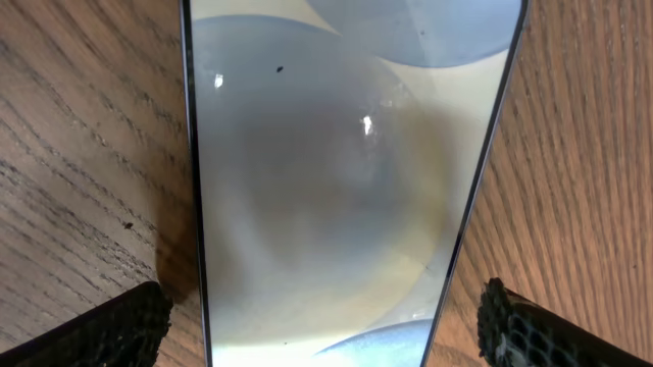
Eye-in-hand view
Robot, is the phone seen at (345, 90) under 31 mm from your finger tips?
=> Nope
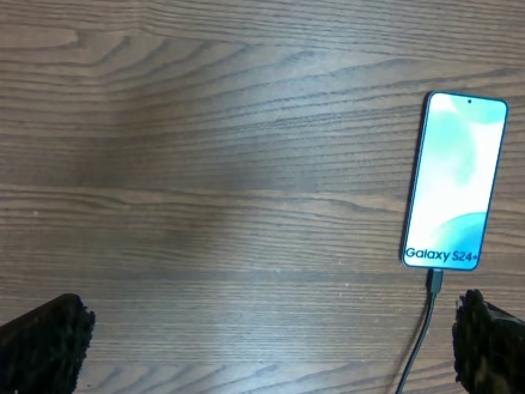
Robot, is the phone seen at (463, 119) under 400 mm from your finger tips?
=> Yep
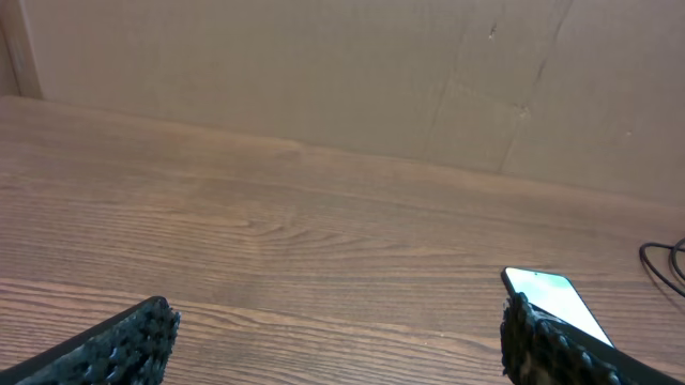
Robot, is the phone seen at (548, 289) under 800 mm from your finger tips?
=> Yep
